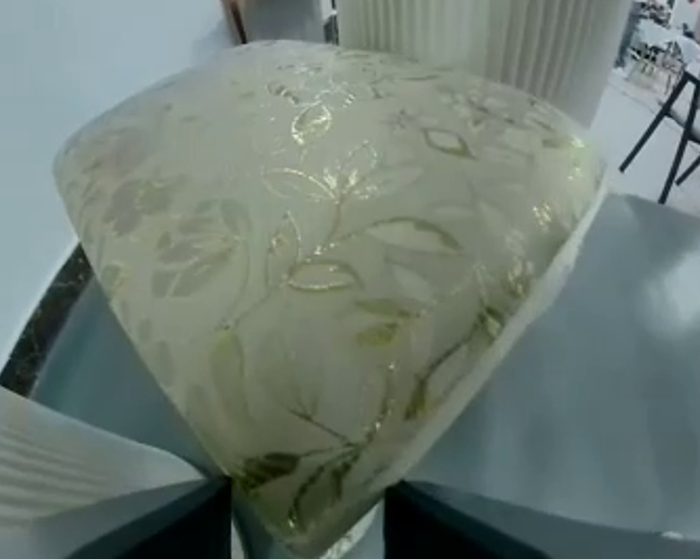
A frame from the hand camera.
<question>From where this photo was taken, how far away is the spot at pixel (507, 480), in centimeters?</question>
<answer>40.6 centimeters from the camera.</answer>
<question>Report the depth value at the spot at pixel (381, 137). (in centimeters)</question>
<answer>About 12.8 centimeters from the camera.</answer>
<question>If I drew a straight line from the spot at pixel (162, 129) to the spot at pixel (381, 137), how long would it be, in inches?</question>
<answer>The distance is about 4.3 inches.</answer>
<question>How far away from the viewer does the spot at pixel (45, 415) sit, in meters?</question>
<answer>Roughly 0.163 meters.</answer>
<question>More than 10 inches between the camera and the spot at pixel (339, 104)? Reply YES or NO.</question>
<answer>NO</answer>
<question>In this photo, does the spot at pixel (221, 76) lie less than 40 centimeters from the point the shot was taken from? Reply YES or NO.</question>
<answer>YES</answer>
